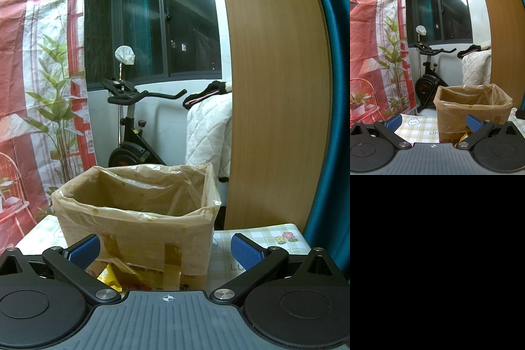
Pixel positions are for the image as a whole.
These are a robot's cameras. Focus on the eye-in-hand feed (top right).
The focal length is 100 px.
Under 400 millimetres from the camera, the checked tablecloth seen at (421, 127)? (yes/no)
no
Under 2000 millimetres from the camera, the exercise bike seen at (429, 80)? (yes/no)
yes
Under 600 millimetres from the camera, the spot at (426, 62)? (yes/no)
no
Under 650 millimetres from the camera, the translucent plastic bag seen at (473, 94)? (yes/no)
yes
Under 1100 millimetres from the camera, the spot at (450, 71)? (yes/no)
no
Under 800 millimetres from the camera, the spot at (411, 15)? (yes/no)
no
